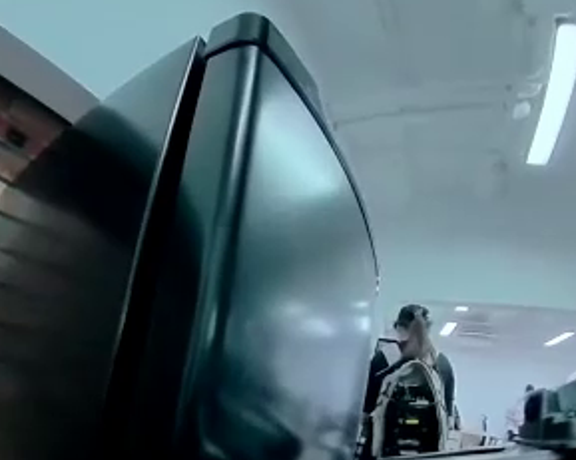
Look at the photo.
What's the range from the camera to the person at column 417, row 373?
Depth: 1246mm.

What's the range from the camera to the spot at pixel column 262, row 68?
Depth: 146mm.

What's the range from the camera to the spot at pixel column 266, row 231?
Depth: 120mm.

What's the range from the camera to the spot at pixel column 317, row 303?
Depth: 150mm.

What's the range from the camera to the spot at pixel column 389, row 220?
Depth: 3585mm.

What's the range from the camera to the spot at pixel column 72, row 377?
Depth: 83mm.

